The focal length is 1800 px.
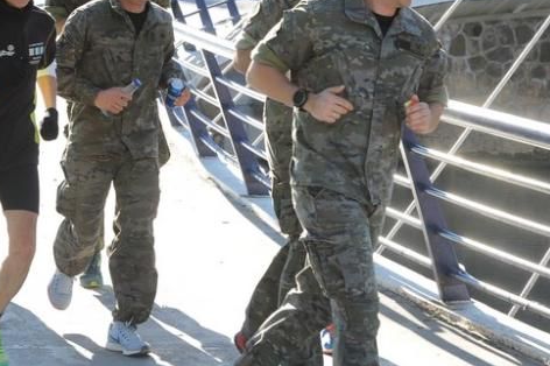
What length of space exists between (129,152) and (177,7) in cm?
1174

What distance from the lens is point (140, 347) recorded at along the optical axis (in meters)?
7.02

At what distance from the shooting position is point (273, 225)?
9814 mm

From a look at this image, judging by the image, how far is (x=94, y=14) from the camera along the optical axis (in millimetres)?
7064

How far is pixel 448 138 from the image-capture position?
28674mm

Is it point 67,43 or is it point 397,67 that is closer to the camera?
point 397,67

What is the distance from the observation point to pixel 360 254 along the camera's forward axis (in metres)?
5.37

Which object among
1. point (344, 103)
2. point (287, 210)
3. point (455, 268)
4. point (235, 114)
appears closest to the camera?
point (344, 103)

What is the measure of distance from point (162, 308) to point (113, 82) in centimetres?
127

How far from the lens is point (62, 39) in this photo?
278 inches

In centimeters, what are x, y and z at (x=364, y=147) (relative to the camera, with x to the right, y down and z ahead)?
(27, -11, 540)

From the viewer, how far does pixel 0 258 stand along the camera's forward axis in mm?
8941

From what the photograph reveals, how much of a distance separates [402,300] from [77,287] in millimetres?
1503

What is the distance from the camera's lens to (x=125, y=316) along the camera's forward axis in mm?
7098

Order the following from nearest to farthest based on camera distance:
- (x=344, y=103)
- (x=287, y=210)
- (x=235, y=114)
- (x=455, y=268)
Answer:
1. (x=344, y=103)
2. (x=287, y=210)
3. (x=455, y=268)
4. (x=235, y=114)

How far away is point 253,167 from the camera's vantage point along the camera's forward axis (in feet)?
34.9

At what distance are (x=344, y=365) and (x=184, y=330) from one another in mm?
2311

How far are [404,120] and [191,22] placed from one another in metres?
16.0

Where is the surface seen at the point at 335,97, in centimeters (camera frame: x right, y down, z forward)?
(18, -25, 532)

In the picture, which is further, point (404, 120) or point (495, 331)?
point (495, 331)

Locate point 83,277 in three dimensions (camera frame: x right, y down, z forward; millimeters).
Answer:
(-889, 440, 8340)

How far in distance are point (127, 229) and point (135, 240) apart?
2.3 inches

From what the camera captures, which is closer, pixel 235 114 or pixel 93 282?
pixel 93 282
